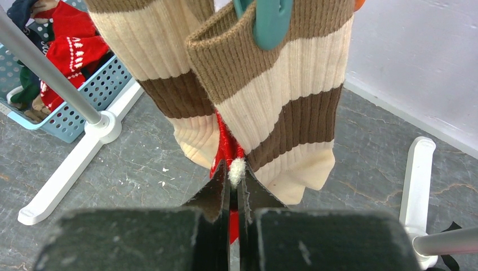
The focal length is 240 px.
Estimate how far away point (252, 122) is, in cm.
11.0
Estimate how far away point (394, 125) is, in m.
0.46
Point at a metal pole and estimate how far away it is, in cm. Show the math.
Location: (454, 242)
Edge pixels: (445, 232), (447, 254)
Apparent span = √((447 - 445)² + (254 - 232)²) = 22 px
Actual span ≈ 2.6 cm
Depth = focal length · actual span / apparent span = 240 · 2.6 / 22 = 28.4 cm
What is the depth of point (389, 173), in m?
0.42
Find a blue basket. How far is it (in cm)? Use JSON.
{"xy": [63, 123], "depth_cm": 41.6}
